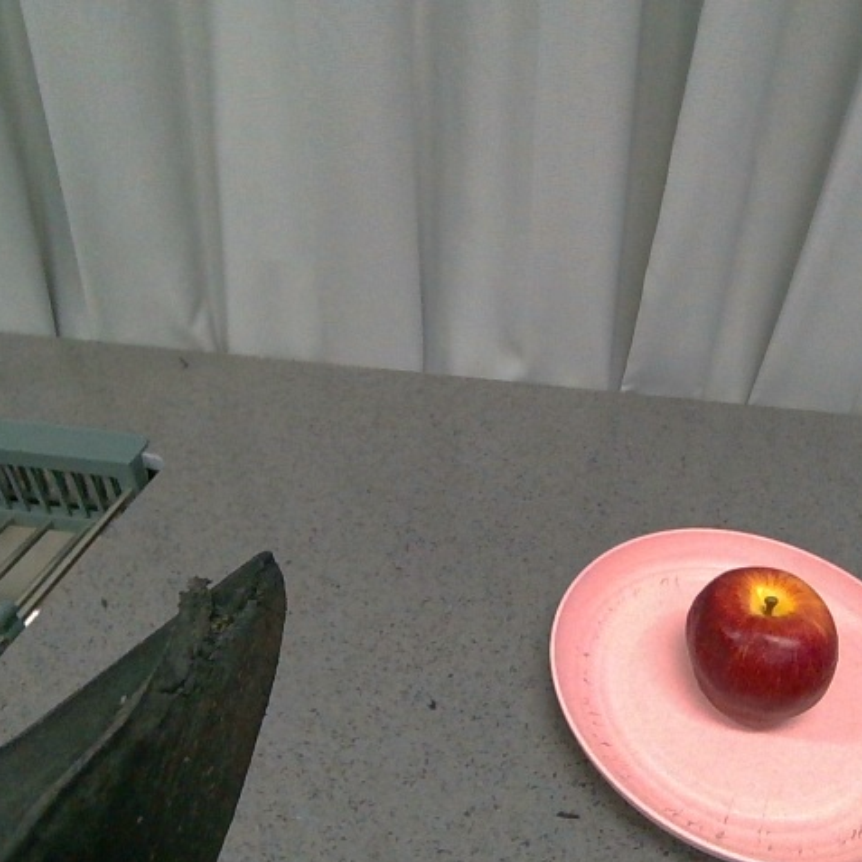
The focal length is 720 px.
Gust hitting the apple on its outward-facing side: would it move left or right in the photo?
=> Left
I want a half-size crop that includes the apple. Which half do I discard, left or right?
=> Left
